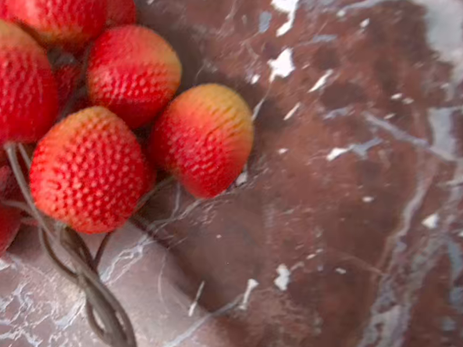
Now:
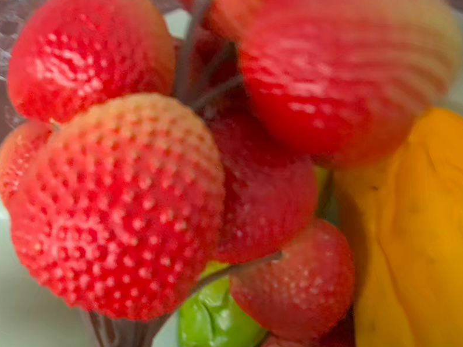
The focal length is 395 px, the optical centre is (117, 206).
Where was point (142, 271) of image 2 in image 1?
moved
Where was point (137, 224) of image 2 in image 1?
moved
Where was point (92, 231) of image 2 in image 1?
moved
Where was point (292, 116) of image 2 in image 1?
moved
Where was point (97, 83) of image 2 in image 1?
moved
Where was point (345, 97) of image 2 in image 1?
moved
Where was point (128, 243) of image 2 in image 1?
moved
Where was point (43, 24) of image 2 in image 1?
moved
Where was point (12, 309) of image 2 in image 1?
out of view
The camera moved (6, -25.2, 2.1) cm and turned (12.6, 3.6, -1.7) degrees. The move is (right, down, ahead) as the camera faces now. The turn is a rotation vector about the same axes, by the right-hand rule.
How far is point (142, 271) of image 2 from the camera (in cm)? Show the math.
Match in image 1: it moved, so can't triangulate
Depth by eye ≈ 6.2 cm
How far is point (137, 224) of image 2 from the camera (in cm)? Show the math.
Match in image 1: it moved, so can't triangulate
Depth by eye ≈ 6.0 cm
